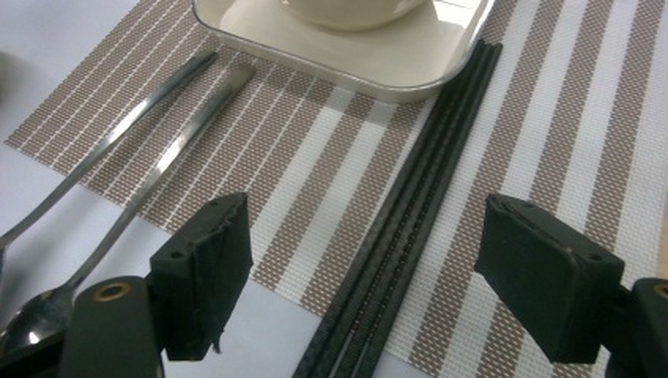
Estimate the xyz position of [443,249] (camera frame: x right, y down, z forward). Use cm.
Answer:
(4.5, 2.4, 13.8)

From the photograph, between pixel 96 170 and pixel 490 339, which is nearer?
pixel 490 339

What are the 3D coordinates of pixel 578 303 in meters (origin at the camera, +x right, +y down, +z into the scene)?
(0.047, 0.022, 0.065)

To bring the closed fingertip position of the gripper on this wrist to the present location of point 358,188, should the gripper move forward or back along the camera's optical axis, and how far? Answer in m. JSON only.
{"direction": "forward", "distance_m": 0.040}

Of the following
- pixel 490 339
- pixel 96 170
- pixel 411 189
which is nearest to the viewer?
pixel 490 339

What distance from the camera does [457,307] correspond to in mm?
129

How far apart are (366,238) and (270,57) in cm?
11.0

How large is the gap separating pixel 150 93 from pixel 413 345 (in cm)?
18.2

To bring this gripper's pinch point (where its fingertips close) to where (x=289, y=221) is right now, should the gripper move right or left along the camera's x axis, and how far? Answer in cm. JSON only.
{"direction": "left", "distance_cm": 2.8}

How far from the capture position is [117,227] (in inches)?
5.62

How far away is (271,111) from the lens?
17.5 centimetres

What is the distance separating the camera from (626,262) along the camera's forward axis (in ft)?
0.43

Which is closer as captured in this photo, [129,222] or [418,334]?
[418,334]

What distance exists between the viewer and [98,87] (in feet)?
0.64

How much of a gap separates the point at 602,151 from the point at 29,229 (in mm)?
264

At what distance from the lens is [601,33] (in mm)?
175

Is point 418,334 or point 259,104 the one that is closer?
point 418,334

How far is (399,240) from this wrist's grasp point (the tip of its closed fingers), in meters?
0.03

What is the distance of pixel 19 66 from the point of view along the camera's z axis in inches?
8.14

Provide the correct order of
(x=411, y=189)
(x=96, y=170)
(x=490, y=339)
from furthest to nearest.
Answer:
(x=96, y=170) → (x=411, y=189) → (x=490, y=339)

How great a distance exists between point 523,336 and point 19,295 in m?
0.21

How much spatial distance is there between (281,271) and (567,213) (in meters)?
0.12

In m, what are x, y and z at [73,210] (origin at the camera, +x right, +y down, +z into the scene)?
(-0.124, 0.009, 0.162)

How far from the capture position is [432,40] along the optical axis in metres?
0.18

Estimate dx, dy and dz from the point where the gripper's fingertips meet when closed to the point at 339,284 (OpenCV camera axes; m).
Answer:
(-0.006, 0.029, 0.024)

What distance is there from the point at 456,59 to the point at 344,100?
0.197 feet

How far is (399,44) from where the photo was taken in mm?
181
